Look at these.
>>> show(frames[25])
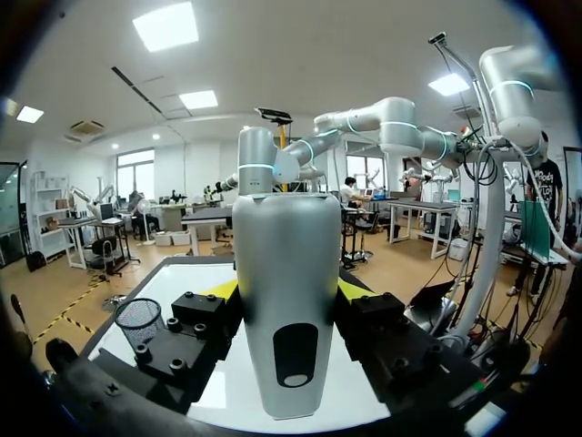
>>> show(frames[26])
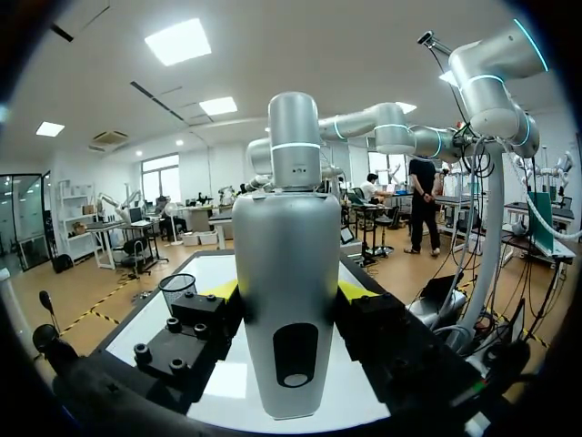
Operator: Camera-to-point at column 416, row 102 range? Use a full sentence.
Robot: From the lens, the point at column 416, row 102 is about 2.81 m away.
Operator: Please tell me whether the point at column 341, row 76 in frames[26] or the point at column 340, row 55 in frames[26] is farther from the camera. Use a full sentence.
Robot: In terms of distance to the camera, between the point at column 341, row 76 in frames[26] and the point at column 340, row 55 in frames[26] the larger belongs to the point at column 341, row 76 in frames[26].
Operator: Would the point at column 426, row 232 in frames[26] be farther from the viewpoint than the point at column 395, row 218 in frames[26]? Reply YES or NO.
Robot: YES
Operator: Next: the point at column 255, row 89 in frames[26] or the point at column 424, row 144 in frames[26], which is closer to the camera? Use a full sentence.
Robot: Comparing how far the point at column 255, row 89 in frames[26] and the point at column 424, row 144 in frames[26] are from the camera, the nearer is the point at column 424, row 144 in frames[26].
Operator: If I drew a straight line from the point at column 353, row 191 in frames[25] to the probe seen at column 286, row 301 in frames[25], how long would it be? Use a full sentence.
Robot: The point at column 353, row 191 in frames[25] and the probe seen at column 286, row 301 in frames[25] sit about 4.46 m from each other.
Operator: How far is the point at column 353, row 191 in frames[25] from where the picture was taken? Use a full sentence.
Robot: The point at column 353, row 191 in frames[25] has a depth from the camera of 4.26 m.
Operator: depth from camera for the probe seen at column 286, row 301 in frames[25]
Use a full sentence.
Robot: The range from the camera to the probe seen at column 286, row 301 in frames[25] is 0.08 m.
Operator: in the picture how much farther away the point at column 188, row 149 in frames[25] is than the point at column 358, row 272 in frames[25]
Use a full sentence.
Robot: The additional distance from the camera to the point at column 188, row 149 in frames[25], beyond the point at column 358, row 272 in frames[25], is 2.56 m.
